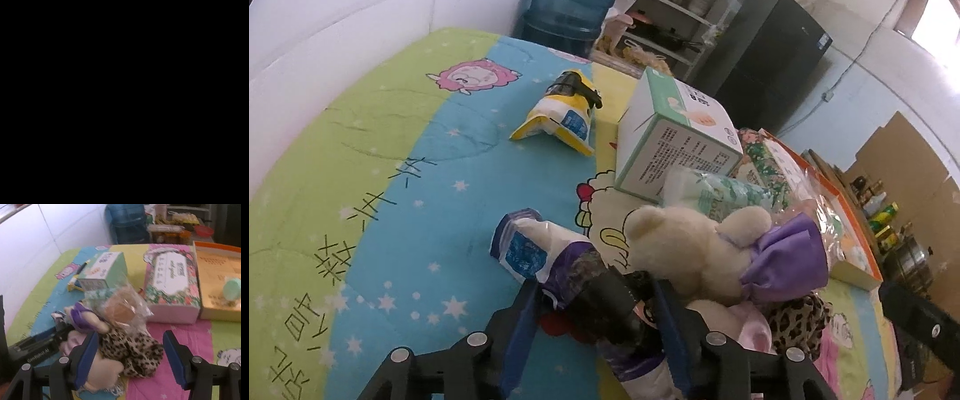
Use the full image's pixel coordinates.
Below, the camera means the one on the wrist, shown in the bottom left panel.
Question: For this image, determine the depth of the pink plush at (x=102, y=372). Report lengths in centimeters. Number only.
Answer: 16.3

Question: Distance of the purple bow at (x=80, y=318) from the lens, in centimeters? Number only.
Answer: 16.6

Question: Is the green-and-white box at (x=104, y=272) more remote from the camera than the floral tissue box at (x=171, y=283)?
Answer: yes

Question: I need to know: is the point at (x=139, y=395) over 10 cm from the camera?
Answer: yes

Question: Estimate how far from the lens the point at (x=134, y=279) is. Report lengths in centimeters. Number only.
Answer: 30.9

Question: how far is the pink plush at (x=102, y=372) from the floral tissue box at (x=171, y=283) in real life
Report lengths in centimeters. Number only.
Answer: 16.2

